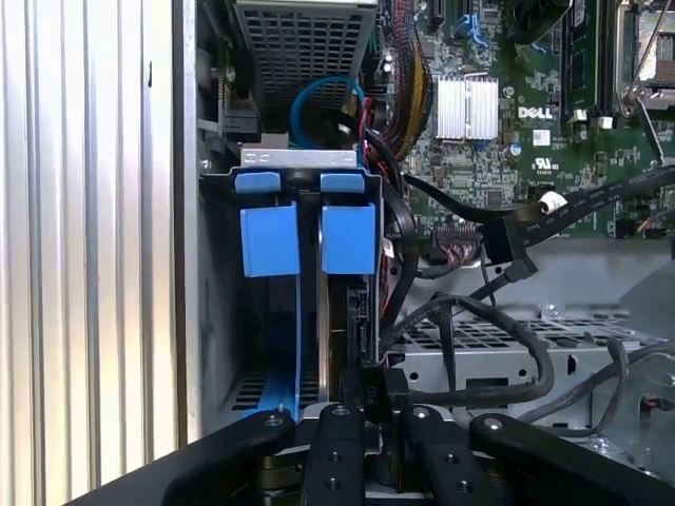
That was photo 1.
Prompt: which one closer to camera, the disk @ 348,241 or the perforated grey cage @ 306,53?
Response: The disk

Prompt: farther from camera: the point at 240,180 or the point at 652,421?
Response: The point at 652,421

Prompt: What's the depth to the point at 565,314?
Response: Roughly 322 mm

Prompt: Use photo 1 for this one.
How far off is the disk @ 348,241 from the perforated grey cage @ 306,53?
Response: Roughly 90 mm

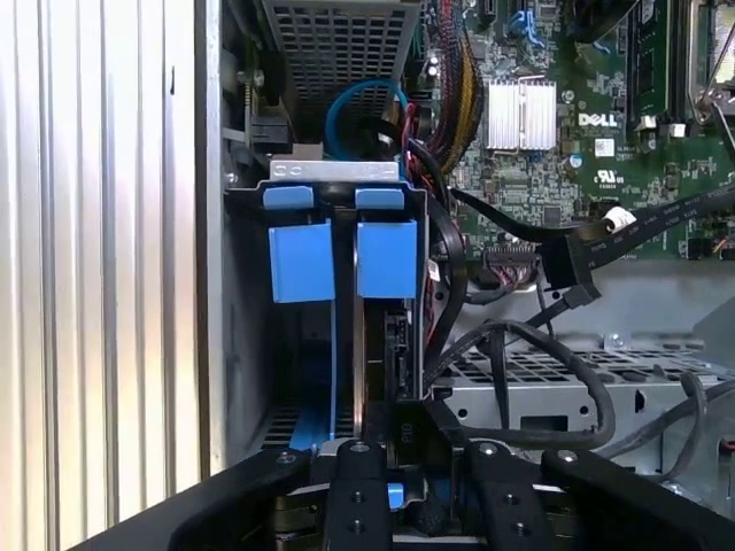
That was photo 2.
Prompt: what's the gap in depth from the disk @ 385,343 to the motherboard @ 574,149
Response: Roughly 132 mm

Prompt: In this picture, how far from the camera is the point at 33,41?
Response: Roughly 295 mm

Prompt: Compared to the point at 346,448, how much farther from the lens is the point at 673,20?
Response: Roughly 156 mm

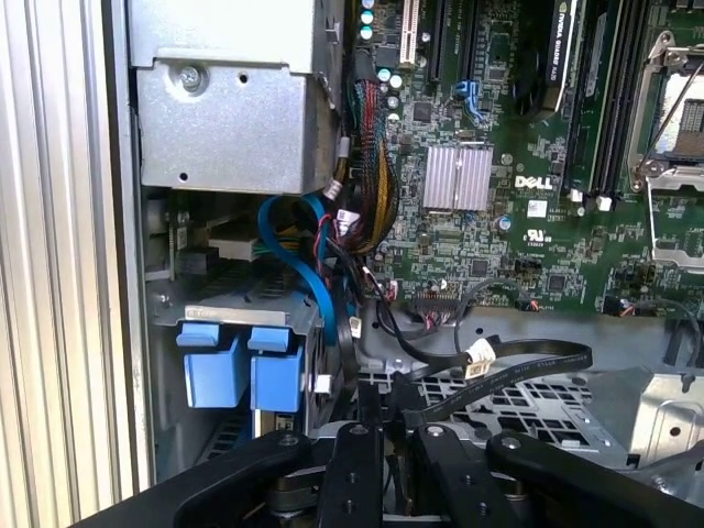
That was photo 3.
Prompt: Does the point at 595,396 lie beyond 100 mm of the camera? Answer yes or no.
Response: Yes

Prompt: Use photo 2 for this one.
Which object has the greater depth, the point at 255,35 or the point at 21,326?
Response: The point at 21,326

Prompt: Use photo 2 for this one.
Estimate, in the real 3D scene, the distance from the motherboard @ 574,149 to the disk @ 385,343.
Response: Roughly 214 mm

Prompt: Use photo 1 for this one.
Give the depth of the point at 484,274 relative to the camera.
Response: Roughly 288 mm

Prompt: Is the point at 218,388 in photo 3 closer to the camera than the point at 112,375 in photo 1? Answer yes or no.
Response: Yes

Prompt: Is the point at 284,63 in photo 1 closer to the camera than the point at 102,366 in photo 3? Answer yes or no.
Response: Yes

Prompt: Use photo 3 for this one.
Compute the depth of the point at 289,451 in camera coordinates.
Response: Roughly 106 mm

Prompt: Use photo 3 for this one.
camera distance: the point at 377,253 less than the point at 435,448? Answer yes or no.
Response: No

